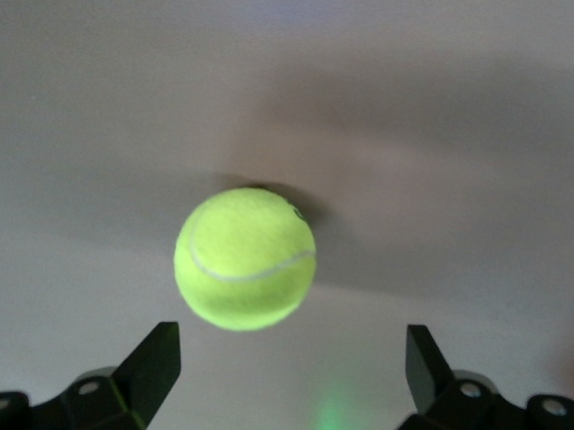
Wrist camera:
the yellow-green tennis ball at (246, 258) distance (gripper tips) (cm) = 4
